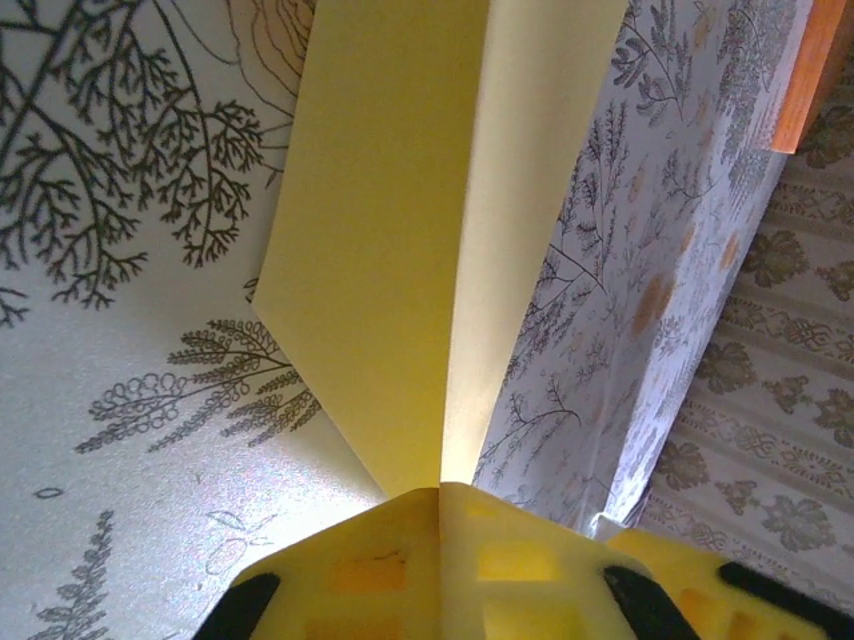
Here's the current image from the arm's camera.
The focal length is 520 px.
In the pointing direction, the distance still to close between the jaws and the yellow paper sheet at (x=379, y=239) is 0.7 centimetres.
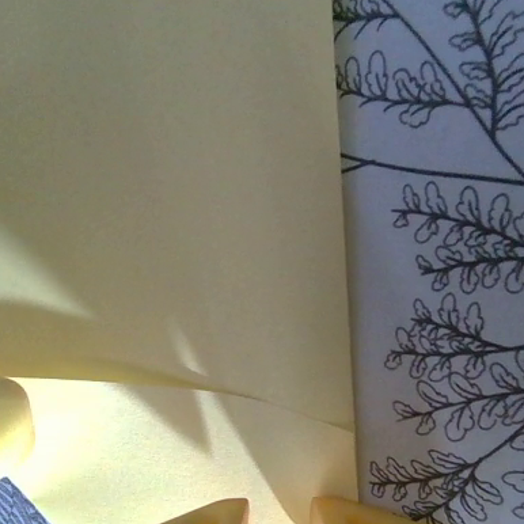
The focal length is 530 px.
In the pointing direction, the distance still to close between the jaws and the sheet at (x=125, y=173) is 3.3 centimetres.
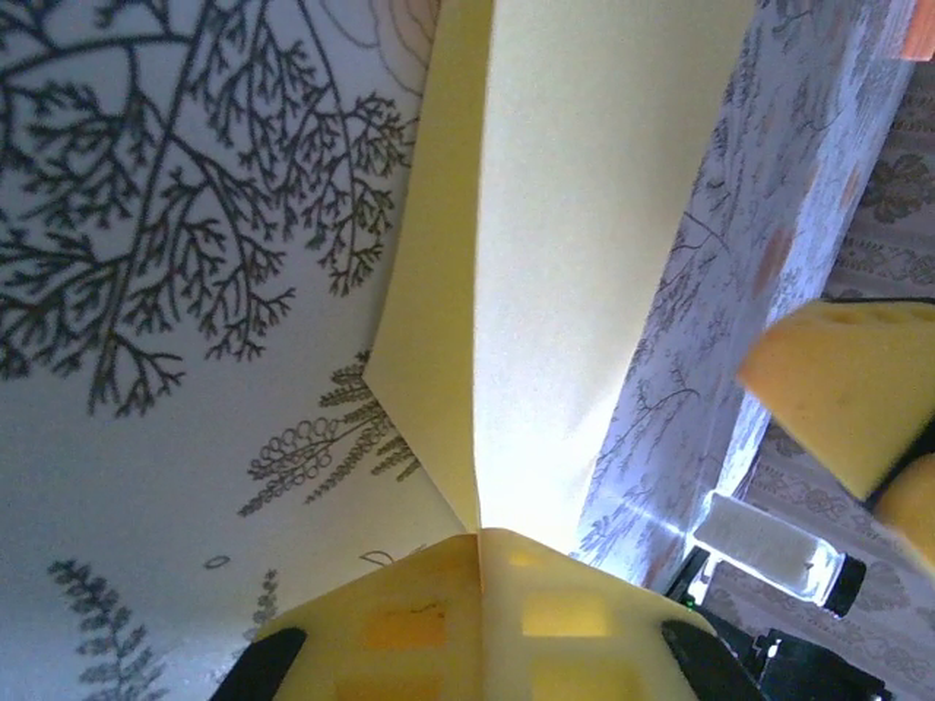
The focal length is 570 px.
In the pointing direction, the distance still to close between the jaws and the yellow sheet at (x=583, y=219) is 4.1 centimetres.
